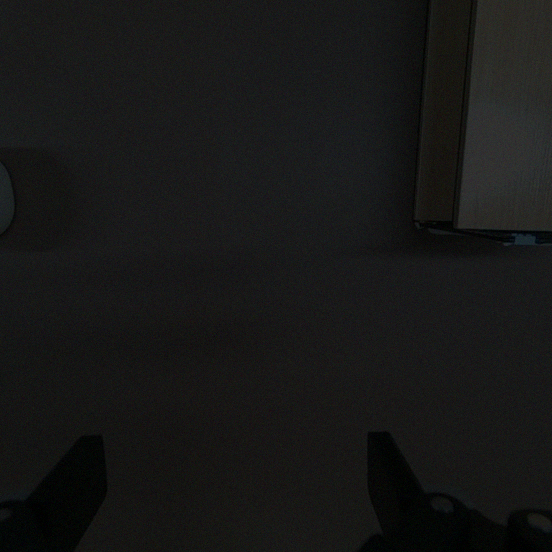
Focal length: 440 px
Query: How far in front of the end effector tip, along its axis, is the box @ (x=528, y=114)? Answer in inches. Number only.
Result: 11.0
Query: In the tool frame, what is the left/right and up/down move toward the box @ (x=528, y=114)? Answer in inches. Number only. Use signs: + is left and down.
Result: (-9.9, -6.7)
